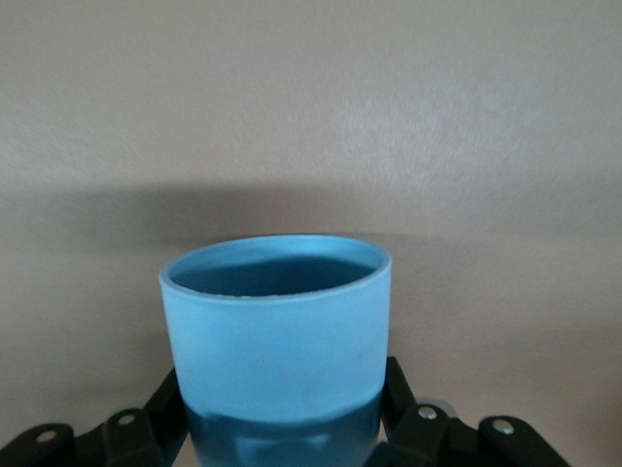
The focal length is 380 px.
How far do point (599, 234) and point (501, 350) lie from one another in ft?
0.24

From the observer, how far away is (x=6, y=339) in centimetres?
18.2

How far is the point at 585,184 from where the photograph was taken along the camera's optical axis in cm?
17.3

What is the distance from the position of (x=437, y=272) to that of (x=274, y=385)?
0.338 ft

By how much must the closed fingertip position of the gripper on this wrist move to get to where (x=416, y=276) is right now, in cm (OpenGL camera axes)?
(6.0, 4.0, -1.6)

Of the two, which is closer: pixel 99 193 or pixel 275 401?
pixel 275 401

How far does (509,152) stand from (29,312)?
0.24 metres

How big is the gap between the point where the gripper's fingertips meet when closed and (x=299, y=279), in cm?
4.1

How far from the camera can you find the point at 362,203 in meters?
0.17

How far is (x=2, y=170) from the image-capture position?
170 mm

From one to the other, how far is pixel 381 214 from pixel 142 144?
11.3 centimetres

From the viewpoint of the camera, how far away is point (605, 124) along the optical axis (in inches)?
6.64

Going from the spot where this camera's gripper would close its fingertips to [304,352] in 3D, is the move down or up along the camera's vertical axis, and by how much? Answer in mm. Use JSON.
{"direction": "up", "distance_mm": 26}

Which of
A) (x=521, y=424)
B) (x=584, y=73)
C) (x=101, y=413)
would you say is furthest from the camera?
(x=101, y=413)

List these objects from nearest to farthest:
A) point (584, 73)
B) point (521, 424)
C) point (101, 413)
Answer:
point (521, 424) < point (584, 73) < point (101, 413)

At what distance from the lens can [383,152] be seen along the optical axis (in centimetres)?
17.0

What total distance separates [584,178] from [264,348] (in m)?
0.17

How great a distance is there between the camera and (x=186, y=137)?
168 millimetres

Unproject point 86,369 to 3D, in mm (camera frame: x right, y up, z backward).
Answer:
(-113, -67, -185)

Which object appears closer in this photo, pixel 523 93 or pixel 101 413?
pixel 523 93

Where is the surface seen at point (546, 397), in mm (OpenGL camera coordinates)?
(119, -83, -190)

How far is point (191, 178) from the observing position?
17.1cm

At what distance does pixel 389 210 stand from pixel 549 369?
116mm

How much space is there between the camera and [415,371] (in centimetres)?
18.7

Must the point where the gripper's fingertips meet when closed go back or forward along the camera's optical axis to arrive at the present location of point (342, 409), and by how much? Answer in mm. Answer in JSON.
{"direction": "back", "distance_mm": 47}

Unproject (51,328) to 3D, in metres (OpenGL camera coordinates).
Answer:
(-0.128, -0.046, -0.182)
